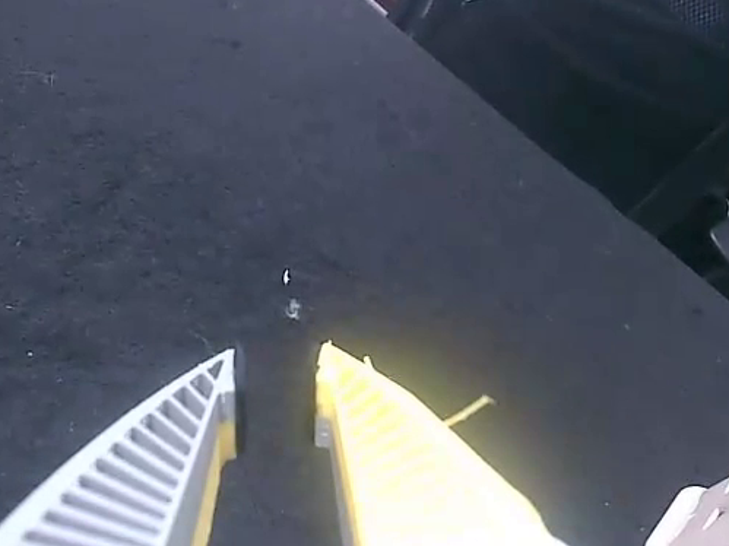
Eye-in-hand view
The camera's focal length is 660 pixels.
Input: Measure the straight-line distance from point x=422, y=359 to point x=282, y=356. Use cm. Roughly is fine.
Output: 6 cm.
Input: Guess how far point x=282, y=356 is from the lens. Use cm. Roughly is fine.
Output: 25 cm.
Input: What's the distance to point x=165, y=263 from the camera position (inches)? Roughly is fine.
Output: 10 in.
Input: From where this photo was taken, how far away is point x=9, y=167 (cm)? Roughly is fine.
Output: 25 cm.
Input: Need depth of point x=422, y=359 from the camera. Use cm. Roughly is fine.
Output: 28 cm.
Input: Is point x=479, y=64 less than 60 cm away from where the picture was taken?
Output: No.
